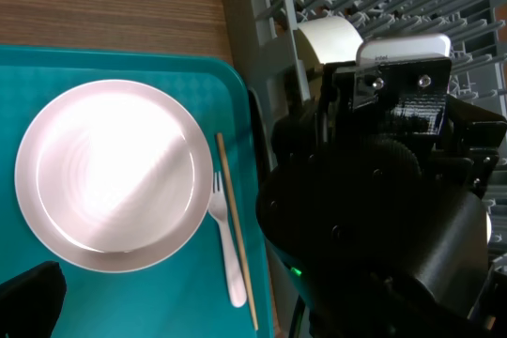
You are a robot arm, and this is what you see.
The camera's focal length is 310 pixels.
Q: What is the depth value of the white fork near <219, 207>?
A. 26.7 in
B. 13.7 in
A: B
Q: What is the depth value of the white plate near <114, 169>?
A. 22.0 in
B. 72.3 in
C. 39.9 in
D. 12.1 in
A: D
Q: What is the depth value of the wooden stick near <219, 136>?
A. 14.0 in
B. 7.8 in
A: A
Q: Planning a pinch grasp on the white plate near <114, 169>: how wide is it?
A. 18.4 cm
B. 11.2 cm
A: A
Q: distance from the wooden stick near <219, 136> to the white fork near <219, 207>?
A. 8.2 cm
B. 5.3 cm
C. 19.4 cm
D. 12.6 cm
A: A
